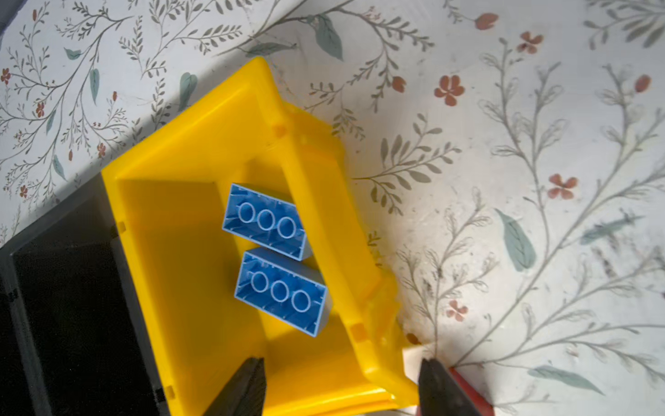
Find out if the spot at x=497, y=165 is farther than 270 millimeters from the camera
Return a boolean.
false
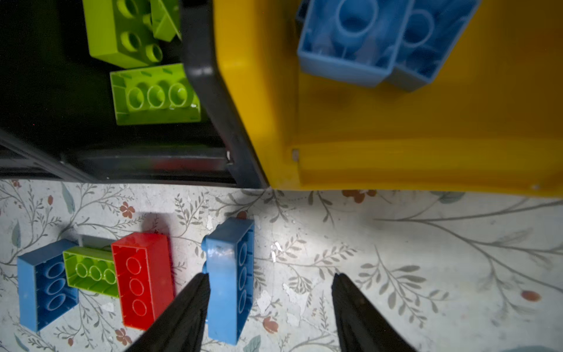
Find out if the spot at x=481, y=55 is farther than 160 millimeters from the camera
Return a boolean.
false
